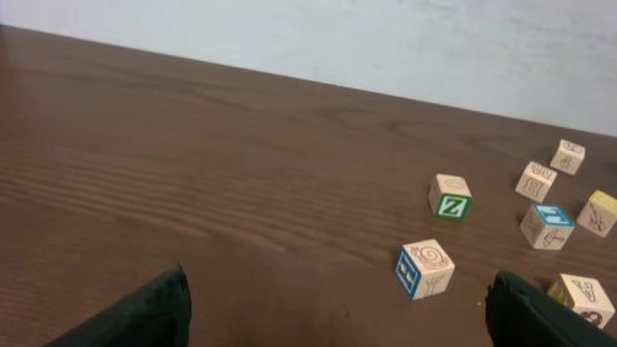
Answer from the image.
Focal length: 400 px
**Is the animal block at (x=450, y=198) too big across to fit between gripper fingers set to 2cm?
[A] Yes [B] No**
A

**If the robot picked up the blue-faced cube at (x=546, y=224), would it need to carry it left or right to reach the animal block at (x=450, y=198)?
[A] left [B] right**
A

